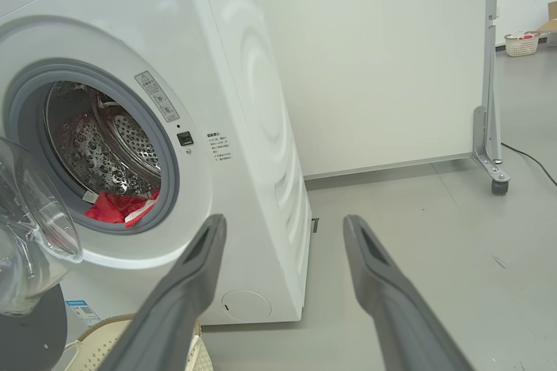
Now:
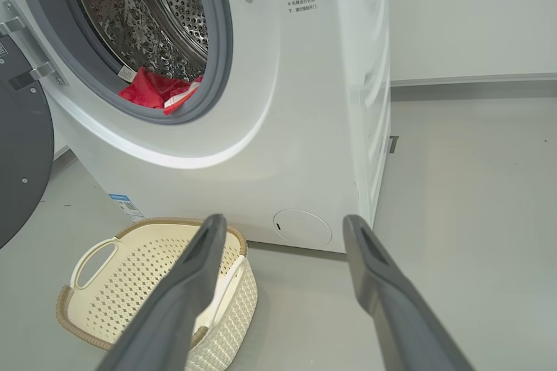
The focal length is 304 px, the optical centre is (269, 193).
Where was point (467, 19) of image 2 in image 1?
[352, 129]
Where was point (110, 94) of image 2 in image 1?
[77, 215]
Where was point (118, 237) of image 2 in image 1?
[80, 339]
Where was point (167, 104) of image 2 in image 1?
[127, 219]
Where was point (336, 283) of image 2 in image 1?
[280, 350]
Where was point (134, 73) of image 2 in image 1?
[96, 196]
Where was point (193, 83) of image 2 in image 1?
[148, 200]
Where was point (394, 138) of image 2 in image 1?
[315, 220]
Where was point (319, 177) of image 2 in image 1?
[252, 263]
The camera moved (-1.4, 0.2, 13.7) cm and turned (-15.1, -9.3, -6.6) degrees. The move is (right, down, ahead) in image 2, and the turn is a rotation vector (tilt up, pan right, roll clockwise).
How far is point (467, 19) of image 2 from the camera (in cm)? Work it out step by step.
Same point in image 1: (352, 129)
Lens distortion: too large to triangulate
Estimated depth ≈ 67.1 cm
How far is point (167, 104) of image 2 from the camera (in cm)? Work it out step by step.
Same point in image 1: (127, 219)
Lens distortion: small
Without the rotation = (127, 219) rotated by (15.1, 9.3, 6.6) degrees = (184, 126)
Shift in y = 126 − 104 = 22 px
Pixels from centre = 126 − 193 = -67 px
Depth = (focal length × move down − pixels from centre × move ahead) / shift = (304 × 0.2 − (-67) × 13.7) / 22 = (60.8 − (-917.9)) / 22 = 978.7 / 22 = 44.5 cm
